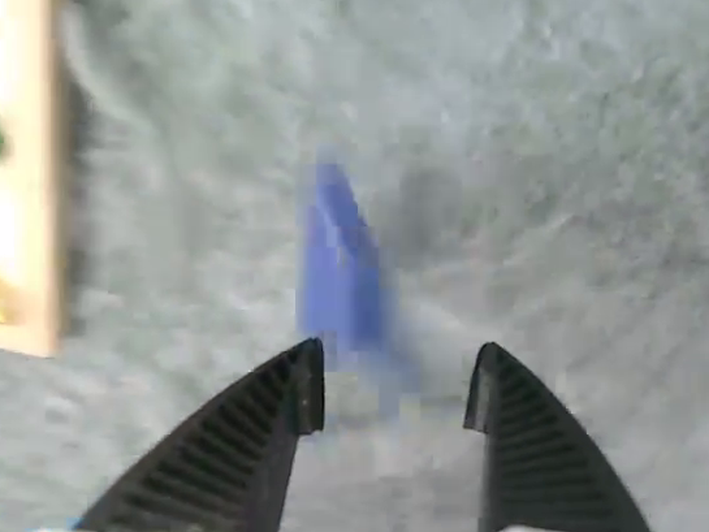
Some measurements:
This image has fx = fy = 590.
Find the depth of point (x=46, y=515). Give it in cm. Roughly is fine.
22 centimetres

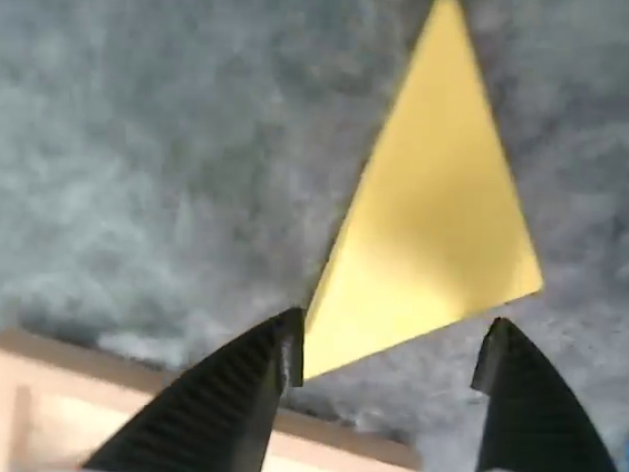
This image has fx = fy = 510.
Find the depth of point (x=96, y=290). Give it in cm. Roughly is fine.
14 centimetres

